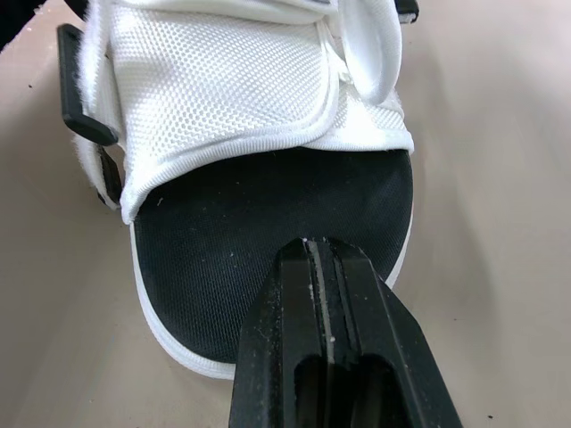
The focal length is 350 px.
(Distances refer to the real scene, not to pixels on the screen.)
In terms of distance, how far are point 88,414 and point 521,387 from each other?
12.0 centimetres

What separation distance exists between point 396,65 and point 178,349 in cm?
10.5

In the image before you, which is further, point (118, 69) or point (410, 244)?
point (410, 244)

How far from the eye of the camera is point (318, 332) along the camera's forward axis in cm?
5.6

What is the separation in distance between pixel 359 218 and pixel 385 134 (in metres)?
0.031

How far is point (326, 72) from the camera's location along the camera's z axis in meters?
0.114

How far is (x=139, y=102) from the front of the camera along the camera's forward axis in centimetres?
9.6

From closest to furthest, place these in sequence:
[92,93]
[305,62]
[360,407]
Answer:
[360,407] → [92,93] → [305,62]

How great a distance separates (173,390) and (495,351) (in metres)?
0.094

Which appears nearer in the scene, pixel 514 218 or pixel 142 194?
pixel 142 194

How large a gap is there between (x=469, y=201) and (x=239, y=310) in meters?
0.099

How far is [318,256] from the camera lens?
0.248 feet

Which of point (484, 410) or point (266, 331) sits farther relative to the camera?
point (484, 410)

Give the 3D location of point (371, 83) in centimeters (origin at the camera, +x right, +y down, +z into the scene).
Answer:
(2.7, -4.2, 11.1)

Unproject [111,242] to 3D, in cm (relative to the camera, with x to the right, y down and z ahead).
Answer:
(-5.7, 0.9, 11.3)

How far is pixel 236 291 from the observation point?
95mm

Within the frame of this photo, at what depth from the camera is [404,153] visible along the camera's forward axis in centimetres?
12.8

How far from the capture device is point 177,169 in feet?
0.301

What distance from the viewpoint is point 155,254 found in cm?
9.9

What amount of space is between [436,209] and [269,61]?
0.080 metres

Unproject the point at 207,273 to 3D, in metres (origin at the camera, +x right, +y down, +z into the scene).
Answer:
(-0.022, 0.016, 0.097)

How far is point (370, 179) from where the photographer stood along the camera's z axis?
0.399 feet

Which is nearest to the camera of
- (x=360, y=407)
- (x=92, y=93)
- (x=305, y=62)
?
(x=360, y=407)
